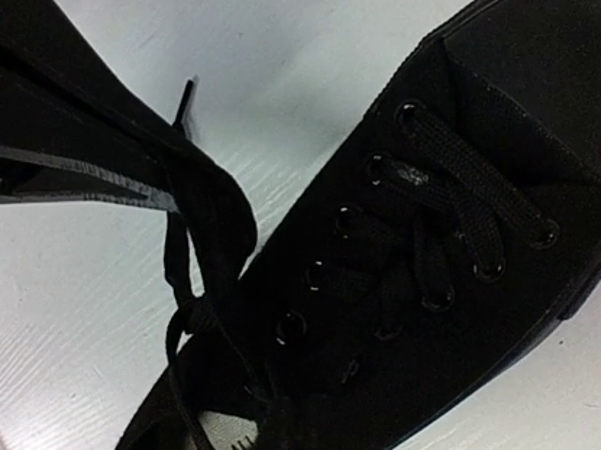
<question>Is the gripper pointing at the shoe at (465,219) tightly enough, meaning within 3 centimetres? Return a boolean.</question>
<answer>false</answer>
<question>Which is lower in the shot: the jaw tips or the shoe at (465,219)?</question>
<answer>the jaw tips</answer>
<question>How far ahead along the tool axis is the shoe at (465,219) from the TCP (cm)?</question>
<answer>4.1 centimetres</answer>
